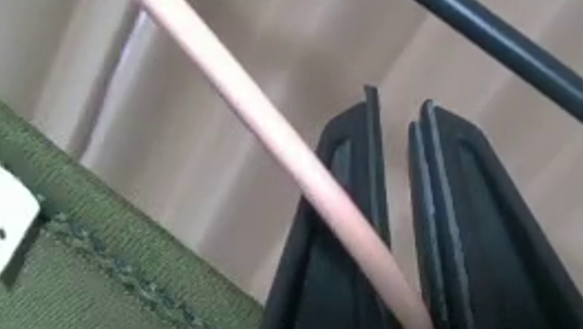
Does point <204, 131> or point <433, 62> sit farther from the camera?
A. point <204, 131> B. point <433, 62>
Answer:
A
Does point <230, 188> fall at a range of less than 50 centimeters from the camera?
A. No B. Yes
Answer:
A
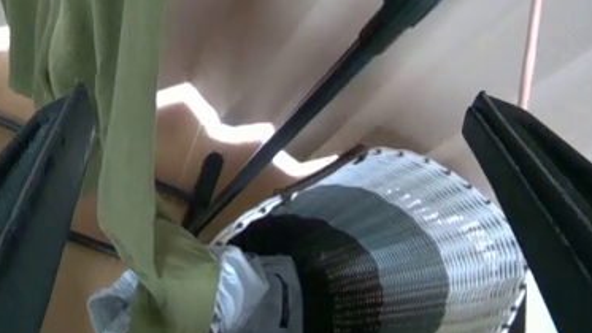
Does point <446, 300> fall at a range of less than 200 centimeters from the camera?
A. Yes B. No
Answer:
A
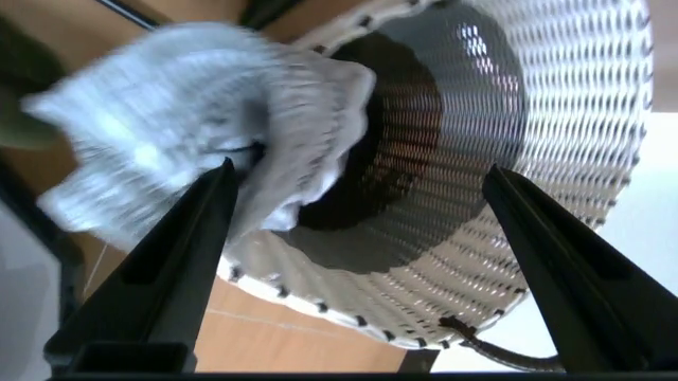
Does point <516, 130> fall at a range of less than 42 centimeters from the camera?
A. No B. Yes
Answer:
A
